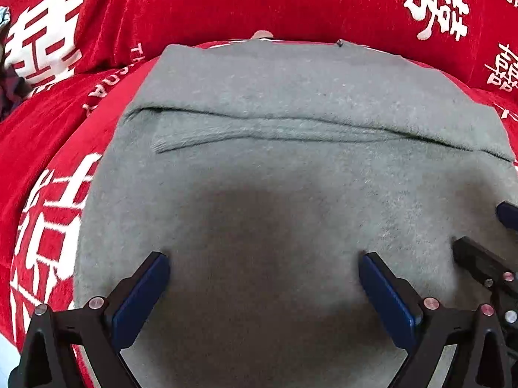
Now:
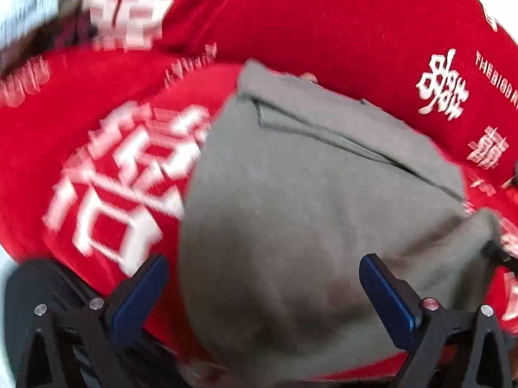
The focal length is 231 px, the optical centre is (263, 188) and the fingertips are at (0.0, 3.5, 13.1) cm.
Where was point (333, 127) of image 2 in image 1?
[283, 110]
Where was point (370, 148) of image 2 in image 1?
[360, 124]
